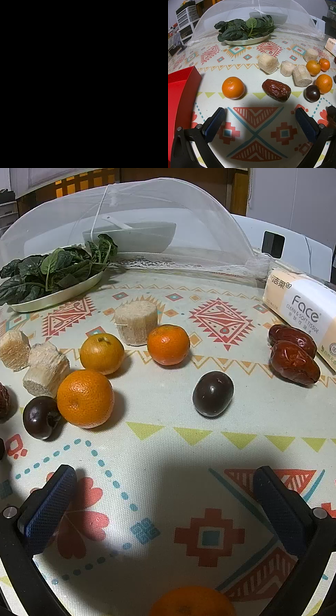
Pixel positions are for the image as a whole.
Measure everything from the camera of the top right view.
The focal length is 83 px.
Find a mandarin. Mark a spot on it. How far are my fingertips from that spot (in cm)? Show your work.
Where the fingertips would meet: pixel (260, 105), depth: about 13.1 cm
Mandarin: pixel (232, 87), depth: about 10.7 cm
Forward = object depth - fingertip depth = 10.7 - 13.1 = -2.4 cm
Right of the fingertips: about -3.7 cm
Down from the fingertips: about -3.0 cm
Distance = sqrt(forward^2 + right^2 + down^2) = sqrt((-2.4)^2 + (-3.7)^2 + (-3.0)^2) = 5.3 cm
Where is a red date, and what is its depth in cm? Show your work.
Location: (276, 89)
Opposite edges: (262, 83), (289, 96)
Apparent size = sqrt((289 - 262)^2 + (96 - 83)^2) = 30 px
True size: about 4.3 cm
Distance from the camera = focal length * true size / apparent size = 83 * 4.3 / 30 = 11.9 cm
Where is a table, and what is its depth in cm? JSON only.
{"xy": [255, 128], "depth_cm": 10.0}
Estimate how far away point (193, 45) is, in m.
0.28
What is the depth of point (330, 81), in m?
0.11
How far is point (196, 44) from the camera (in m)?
0.28
